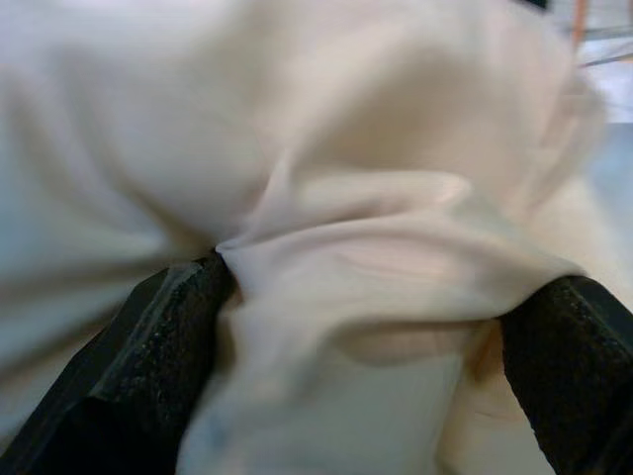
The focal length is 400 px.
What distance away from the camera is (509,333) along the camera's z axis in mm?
80

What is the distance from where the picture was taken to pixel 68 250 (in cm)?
7.9

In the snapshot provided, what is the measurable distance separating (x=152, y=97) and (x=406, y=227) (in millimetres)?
58

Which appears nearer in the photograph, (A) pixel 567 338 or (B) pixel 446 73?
(A) pixel 567 338

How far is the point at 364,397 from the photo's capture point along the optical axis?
0.073 metres

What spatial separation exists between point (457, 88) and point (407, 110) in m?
0.016

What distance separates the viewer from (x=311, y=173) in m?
0.086

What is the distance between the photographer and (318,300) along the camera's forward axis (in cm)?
7.5

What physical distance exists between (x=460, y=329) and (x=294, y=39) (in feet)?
0.261

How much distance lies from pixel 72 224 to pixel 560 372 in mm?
95

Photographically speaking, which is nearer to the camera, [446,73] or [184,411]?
[184,411]

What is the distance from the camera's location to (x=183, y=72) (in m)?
0.086

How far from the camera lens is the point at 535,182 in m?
0.114

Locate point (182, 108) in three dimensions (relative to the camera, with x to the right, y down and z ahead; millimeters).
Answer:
(-28, -25, 84)

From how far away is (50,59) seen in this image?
7.8cm

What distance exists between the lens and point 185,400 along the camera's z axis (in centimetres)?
7.1

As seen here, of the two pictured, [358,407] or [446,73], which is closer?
[358,407]

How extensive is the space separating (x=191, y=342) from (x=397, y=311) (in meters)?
0.038

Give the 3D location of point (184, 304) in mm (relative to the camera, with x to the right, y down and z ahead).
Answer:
(-23, 14, 71)

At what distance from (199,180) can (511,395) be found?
0.286ft

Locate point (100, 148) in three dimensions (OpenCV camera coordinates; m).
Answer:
(-0.042, -0.015, 0.079)
